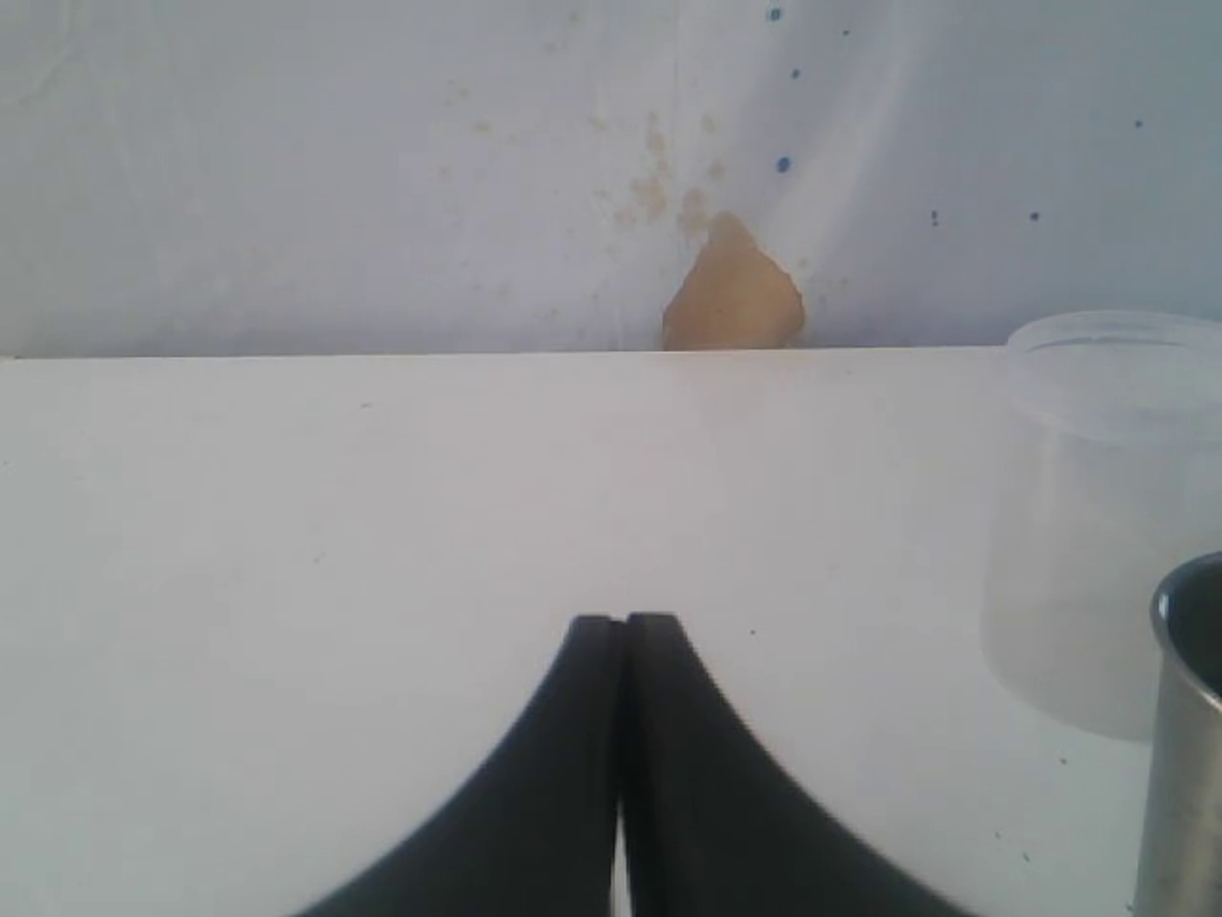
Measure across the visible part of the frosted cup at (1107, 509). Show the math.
Physical span ≈ 16.7 cm
Endpoints: (1088, 730), (1125, 311)
Apparent span = √((1125 - 1088)² + (730 - 311)²) = 421 px
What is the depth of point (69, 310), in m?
0.776
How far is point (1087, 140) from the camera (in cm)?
67.2
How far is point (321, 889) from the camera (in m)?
0.311
